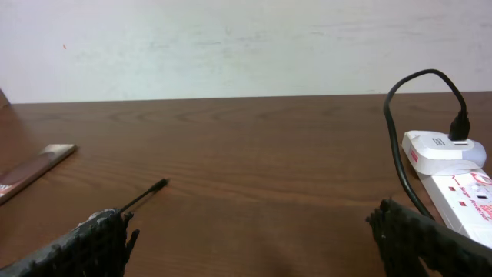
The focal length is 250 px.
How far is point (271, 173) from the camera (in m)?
0.371
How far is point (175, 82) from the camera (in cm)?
65.2
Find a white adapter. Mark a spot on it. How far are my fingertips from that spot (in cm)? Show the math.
Where the fingertips would meet: at (243, 228), depth ≈ 9.5 cm
White adapter: at (447, 161), depth ≈ 28.9 cm
Ahead = object depth - fingertip depth = 28.9 - 9.5 = 19.4 cm
Right of the fingertips ≈ 23.8 cm
Down from the fingertips ≈ -0.7 cm
Distance = sqrt(ahead^2 + right^2 + down^2) = sqrt(19.4^2 + 23.8^2 + (-0.7)^2) = 30.7 cm
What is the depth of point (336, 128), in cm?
44.8
